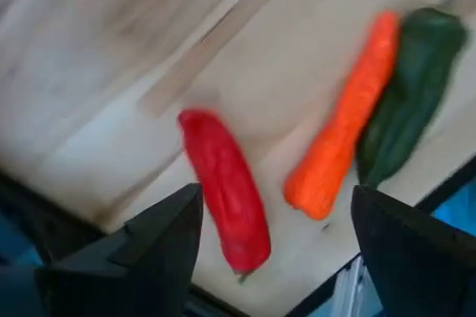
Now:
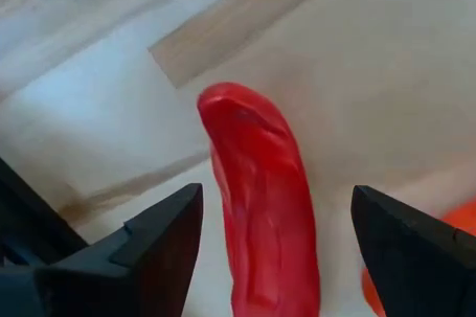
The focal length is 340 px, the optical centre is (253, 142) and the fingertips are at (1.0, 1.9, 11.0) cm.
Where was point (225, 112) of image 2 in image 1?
[194, 122]
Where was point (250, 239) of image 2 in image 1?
[220, 186]
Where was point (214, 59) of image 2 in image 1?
[174, 97]
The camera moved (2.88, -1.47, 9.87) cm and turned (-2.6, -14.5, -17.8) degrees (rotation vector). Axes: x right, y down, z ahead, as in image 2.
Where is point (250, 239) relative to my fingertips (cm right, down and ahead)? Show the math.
Same point in image 1: (220, 186)
Lens distortion: small
Without the rotation = (220, 186) rotated by (2.6, 14.5, 17.8) degrees = (296, 172)
Disparity in y = 172 − 239 = -67 px
Pixels from centre = 172 − 142 = 30 px
Depth = (focal length × move down − pixels from centre × move ahead) ÷ disparity = (340 × (-1.47) − 30 × 9.87) ÷ (-67) = (-499.8 − 296.1) ÷ (-67) = -795.9 ÷ (-67) = 11.9 cm
Right of the camera = (x − centre x) × depth ÷ focal length = (250 − 253) × 11.9 ÷ 340 = -0.1 cm
Down from the camera = (y − centre y) × depth ÷ focal length = (239 − 142) × 11.9 ÷ 340 = 3.4 cm
From the fingertips = (right, down, depth) − fingertips = (-0.1, 3.4, 11.9) − (1.0, 1.9, 11.0) = (-1.1, 1.5, 0.9) cm
Between the fingers? maybe
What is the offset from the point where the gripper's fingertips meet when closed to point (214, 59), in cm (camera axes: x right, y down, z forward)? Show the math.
Same point in image 1: (174, 97)
Lens distortion: small
Without the rotation = (174, 97) rotated by (2.6, 14.5, 17.8) degrees = (279, 74)
Disparity in x = 279 − 214 = 65 px
Pixels from centre = 279 − 253 = 26 px
Depth = (focal length × move right − pixels from centre × move ahead) ÷ disparity = (340 × 2.88 − 26 × 9.87) ÷ 65 = (979.2 − 256.62) ÷ 65 = 722.58 ÷ 65 = 11.1 cm
Right of the camera = (x − centre x) × depth ÷ focal length = (214 − 253) × 11.1 ÷ 340 = -1.3 cm
Down from the camera = (y − centre y) × depth ÷ focal length = (59 − 142) × 11.1 ÷ 340 = -2.7 cm
From the fingertips = (right, down, depth) − fingertips = (-1.3, -2.7, 11.1) − (1.0, 1.9, 11.0) = (-2.3, -4.6, 0.1) cm
Between the fingers? no
